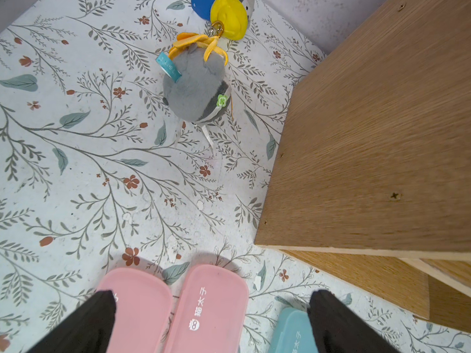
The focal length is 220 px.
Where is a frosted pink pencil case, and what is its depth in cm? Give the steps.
Pixel: (210, 314)
Opposite edges: (174, 316), (240, 336)
Size in pixels = √((240 - 174)² + (336 - 316)²) = 69 px
Real size ≈ 7.4 cm
Depth = focal length · real size / size in pixels = 220 · 7.4 / 69 = 23.6 cm
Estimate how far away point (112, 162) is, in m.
0.24
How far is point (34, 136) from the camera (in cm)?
22.2
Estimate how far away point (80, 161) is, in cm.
23.1
